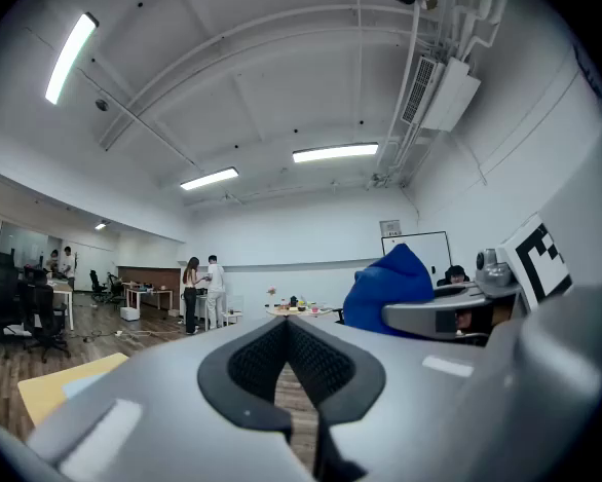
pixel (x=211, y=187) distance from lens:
3.426 m
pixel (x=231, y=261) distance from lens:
3.747 m
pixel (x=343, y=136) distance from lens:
2.432 m
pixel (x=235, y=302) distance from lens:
3.213 m
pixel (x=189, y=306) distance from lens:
2.653 m
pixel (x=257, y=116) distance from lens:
1.946 m
